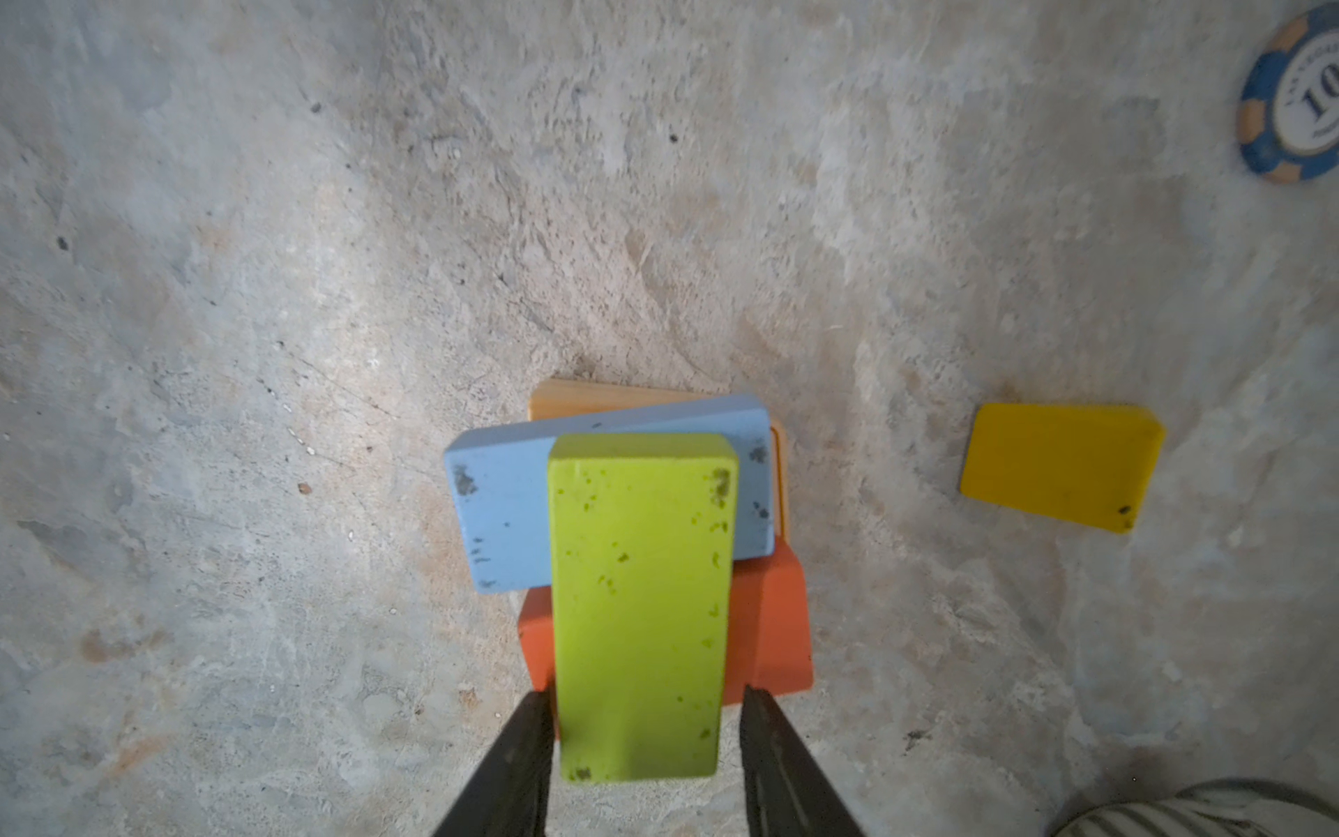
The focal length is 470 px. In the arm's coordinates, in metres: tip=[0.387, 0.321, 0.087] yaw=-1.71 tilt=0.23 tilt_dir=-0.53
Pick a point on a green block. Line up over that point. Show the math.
Green block: at (643, 601)
Spot straight below the gripper: (638, 720)
Error right in the image ≈ 0.001 m
Error up in the image ≈ 0.030 m
Image right, in the arm's axes = (cos(yaw), sin(yaw)) = (cos(-1.71), sin(-1.71)) = (-0.139, -0.990)
Image up, in the arm's axes = (-sin(yaw), cos(yaw)) = (0.990, -0.139)
Move = error right × image right + error up × image up = 0.001 × (-0.139, -0.990) + 0.030 × (0.990, -0.139) = (0.030, -0.005) m
Goal = tip + move = (0.387, 0.321) + (0.030, -0.005) = (0.417, 0.316) m
Distance to move = √(0.030² + (-0.005)²) = 0.030 m
Lined up before moving (within 0.02 m)? 0.030 ≥ 0.02, so no
